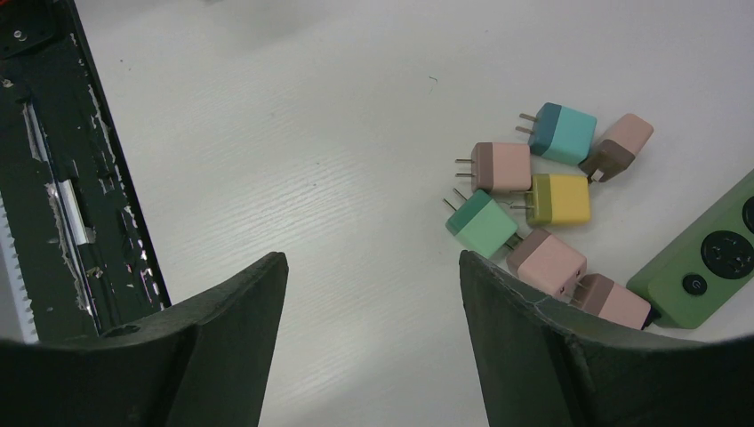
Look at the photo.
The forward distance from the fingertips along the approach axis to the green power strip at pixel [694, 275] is 64 millimetres.
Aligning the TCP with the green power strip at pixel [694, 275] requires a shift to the right.
